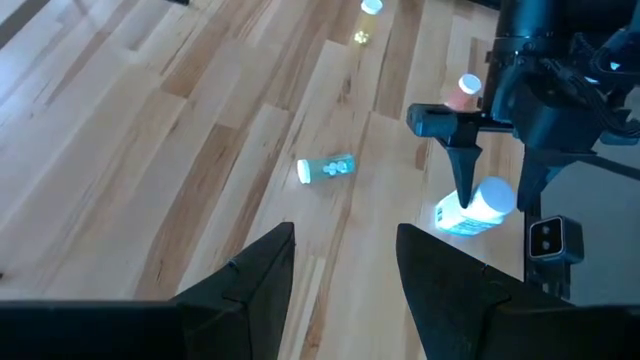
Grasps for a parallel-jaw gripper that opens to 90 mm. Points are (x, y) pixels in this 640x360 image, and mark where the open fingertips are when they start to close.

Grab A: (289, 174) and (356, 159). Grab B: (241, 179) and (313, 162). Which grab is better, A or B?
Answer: A

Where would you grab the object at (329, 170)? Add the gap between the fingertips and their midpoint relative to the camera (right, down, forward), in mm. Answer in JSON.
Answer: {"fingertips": [[288, 176], [360, 167]], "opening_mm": 89, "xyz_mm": [4, -13, 386]}

